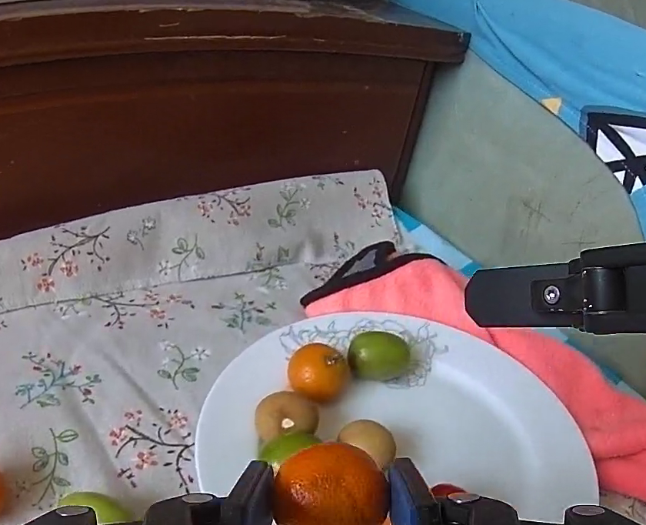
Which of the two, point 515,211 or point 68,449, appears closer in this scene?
point 68,449

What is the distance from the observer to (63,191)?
0.363 meters

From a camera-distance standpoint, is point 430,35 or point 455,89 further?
point 455,89

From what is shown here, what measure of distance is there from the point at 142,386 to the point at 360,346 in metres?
0.120

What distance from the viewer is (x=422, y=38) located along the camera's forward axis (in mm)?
446

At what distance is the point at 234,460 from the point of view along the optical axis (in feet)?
0.822

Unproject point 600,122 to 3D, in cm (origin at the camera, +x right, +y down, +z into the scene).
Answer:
(20.1, -10.8, 37.9)

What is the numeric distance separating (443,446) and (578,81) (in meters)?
0.288

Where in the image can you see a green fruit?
(97, 508)

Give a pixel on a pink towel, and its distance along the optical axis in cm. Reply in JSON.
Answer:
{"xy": [589, 389], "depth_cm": 32.2}

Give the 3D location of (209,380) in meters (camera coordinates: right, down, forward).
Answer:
(-0.062, 0.064, 0.305)

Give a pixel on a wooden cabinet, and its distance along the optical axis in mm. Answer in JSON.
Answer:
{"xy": [151, 127], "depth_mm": 377}

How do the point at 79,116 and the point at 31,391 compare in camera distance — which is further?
the point at 79,116

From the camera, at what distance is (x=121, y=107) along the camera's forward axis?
357mm

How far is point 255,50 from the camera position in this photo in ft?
1.227

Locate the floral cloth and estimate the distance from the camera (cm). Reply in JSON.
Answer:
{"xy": [43, 358], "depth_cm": 29.6}

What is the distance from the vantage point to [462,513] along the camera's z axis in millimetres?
98

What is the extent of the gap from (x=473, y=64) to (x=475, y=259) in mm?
177

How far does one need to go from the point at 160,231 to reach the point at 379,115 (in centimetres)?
22.0

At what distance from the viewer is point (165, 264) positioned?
0.384 meters

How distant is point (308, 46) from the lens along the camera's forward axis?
0.394m
